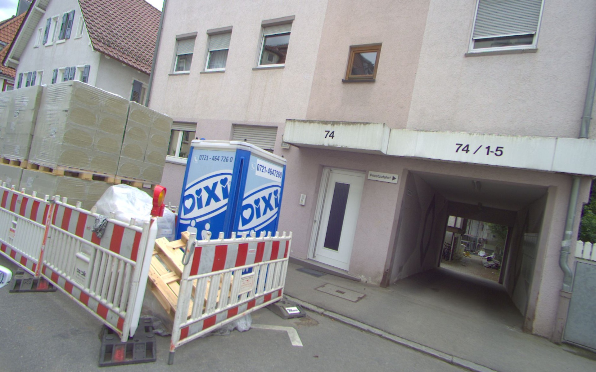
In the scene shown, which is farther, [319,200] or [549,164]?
[319,200]

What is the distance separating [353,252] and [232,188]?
11.3 feet

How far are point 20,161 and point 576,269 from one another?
29.5ft

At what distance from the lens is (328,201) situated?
708 cm

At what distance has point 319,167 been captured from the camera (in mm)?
7097

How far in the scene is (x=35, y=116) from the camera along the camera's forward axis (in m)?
4.97

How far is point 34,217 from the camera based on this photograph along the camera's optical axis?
4.08 metres

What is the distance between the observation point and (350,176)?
22.6 feet

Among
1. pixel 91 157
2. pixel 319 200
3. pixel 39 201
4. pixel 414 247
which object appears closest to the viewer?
pixel 39 201

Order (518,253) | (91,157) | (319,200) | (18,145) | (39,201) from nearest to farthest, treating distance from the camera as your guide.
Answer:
1. (39,201)
2. (91,157)
3. (18,145)
4. (319,200)
5. (518,253)

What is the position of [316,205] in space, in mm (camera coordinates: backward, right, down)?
(-7195, 401, 251)

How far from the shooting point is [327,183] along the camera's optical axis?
7.19 meters

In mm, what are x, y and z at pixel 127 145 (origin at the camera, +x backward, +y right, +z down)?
(-5086, -2851, -787)

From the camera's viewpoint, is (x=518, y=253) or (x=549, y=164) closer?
(x=549, y=164)

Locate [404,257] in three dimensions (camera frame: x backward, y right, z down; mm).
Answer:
(-7331, 2510, 1446)

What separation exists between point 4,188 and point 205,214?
320 cm

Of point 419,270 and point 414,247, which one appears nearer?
point 414,247

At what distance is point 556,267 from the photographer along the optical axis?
479 cm

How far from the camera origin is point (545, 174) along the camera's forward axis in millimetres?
4942

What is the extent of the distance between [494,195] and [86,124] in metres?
9.51

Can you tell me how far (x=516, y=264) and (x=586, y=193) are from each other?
5.64m

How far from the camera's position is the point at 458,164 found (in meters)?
5.61

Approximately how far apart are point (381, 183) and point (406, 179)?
19.4 inches
